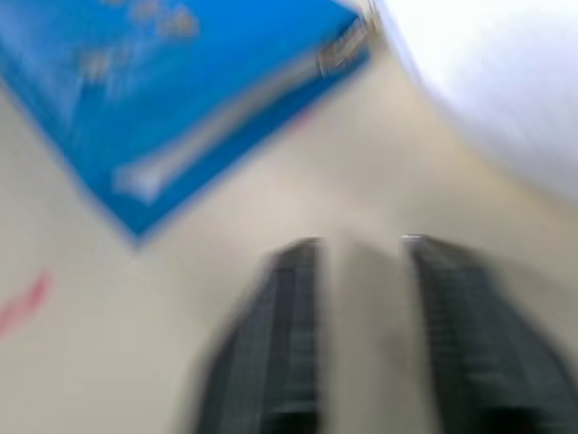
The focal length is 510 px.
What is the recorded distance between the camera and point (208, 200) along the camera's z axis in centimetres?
13.3

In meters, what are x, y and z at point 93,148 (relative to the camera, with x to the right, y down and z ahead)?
(-0.045, -0.016, 0.119)

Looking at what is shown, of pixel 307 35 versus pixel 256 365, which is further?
pixel 307 35

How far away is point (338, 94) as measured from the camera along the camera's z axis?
0.146 m

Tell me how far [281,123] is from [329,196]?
0.029 m

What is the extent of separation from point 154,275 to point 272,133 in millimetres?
49

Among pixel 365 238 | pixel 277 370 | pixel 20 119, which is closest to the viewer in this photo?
pixel 277 370

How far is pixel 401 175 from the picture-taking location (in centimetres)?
12.5

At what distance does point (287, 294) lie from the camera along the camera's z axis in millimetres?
75

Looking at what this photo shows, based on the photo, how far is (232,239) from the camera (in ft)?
0.412

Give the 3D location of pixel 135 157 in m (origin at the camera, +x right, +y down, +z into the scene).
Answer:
(-0.034, -0.013, 0.116)

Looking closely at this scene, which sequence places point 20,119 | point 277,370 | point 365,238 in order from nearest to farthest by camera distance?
point 277,370 < point 365,238 < point 20,119

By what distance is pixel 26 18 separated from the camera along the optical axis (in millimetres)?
156

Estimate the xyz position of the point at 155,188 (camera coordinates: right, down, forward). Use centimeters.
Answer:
(-3.2, -0.7, 12.6)

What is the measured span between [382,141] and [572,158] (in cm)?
4.7

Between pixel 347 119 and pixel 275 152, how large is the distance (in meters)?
0.022

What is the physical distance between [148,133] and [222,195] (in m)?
0.024

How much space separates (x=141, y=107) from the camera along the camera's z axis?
124mm

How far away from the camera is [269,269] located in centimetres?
8.3

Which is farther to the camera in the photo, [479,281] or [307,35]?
[307,35]

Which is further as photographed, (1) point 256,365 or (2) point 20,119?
(2) point 20,119

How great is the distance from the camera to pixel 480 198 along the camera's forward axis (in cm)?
11.0
